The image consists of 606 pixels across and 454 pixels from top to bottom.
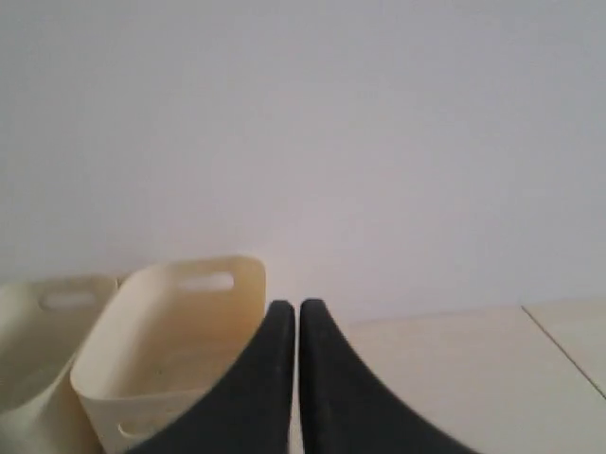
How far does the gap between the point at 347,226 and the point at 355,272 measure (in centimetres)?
7.5

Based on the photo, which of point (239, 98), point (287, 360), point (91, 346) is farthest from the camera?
point (239, 98)

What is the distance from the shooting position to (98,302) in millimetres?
618

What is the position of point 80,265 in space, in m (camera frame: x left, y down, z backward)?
(0.288, 0.077, -0.614)

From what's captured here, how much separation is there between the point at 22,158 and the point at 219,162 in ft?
0.74

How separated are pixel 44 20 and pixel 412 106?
0.40 m

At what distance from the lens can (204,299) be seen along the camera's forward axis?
0.62m

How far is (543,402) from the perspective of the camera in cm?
52.0

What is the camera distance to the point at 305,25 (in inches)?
19.70

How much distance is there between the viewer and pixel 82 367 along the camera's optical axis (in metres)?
0.44

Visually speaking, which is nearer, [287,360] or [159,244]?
[287,360]

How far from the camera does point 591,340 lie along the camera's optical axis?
60.2cm

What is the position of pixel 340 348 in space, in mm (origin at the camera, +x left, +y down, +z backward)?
(-7, 27, -91)

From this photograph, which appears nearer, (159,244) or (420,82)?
(420,82)

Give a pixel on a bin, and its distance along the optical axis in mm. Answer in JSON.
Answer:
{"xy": [170, 350], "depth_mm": 639}

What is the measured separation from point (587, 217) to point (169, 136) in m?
0.54

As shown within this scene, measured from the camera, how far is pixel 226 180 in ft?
1.88

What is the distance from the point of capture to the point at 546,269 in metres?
0.66
